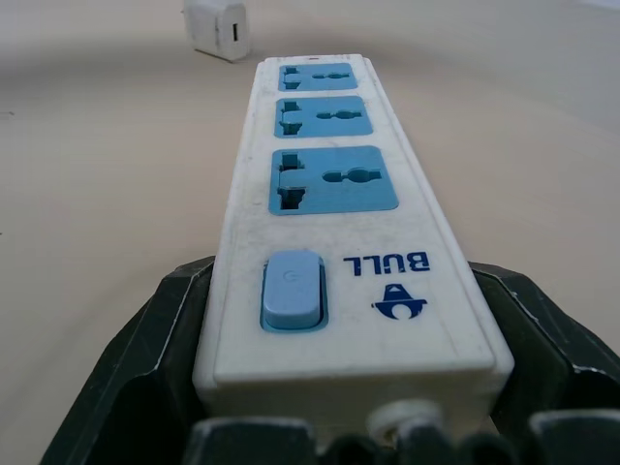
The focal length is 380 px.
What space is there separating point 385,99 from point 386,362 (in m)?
0.113

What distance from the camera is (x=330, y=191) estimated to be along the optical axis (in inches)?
3.76

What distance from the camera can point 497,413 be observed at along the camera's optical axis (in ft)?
0.218

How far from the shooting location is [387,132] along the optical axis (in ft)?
0.405

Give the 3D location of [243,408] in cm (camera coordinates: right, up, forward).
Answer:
(-1.0, -2.9, 6.2)

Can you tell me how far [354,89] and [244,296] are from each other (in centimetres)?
11.1

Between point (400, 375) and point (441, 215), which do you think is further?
point (441, 215)

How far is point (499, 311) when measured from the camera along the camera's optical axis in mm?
70

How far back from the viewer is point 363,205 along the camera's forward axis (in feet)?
0.293

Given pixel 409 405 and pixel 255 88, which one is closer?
pixel 409 405

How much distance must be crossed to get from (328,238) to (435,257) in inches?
0.86

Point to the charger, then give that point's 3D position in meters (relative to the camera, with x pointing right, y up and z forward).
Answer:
[218,29], at (-0.060, 0.142, 0.265)

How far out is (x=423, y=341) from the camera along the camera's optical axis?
0.063m

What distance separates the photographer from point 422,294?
7.0 cm

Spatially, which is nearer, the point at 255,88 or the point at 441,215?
the point at 441,215

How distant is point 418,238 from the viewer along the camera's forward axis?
8.1 centimetres

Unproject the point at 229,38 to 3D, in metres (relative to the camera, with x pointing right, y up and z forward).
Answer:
(-0.054, 0.138, 0.271)

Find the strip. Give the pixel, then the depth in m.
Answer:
(329, 243), 0.080 m

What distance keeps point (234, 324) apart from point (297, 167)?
58 mm
